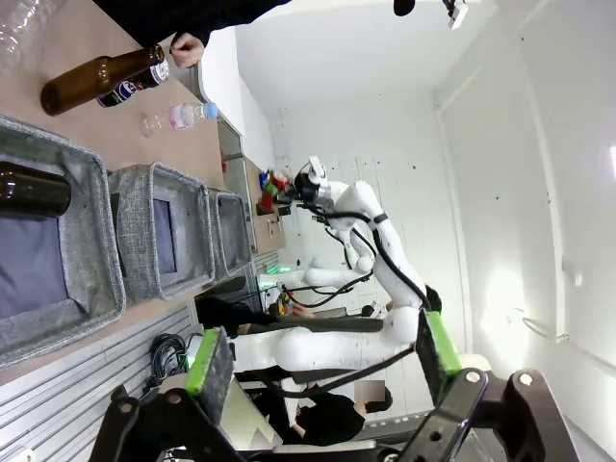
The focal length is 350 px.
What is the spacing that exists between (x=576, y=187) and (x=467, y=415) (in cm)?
232.1

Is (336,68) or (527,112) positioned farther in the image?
(336,68)

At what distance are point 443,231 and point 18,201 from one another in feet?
13.560

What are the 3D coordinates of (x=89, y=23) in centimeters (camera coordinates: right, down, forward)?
(-39.2, -38.0, 45.1)

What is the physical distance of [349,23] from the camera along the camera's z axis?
7.337 feet

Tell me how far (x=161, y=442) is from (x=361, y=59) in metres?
3.257

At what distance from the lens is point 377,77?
3.266 m

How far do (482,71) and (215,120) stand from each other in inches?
96.73

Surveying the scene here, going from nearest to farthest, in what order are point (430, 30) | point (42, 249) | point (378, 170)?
point (42, 249) < point (430, 30) < point (378, 170)

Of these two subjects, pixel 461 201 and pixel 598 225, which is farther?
pixel 461 201

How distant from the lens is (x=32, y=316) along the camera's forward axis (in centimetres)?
31.1

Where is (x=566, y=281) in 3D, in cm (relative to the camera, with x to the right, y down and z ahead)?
(178.9, 31.2, 194.9)

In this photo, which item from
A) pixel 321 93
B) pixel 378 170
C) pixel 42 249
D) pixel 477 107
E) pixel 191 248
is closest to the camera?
pixel 42 249

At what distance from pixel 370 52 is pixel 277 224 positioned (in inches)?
67.07

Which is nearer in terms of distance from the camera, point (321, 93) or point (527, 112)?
point (527, 112)

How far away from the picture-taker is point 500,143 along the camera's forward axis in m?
2.554

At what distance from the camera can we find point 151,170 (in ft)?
1.595

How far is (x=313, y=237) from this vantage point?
389.9 centimetres

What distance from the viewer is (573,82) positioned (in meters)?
1.467

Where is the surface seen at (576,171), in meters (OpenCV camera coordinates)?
(1.642, -0.398, 1.676)

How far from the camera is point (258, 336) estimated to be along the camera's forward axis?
101.0 cm

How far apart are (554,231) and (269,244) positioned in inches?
79.31

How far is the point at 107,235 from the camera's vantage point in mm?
415
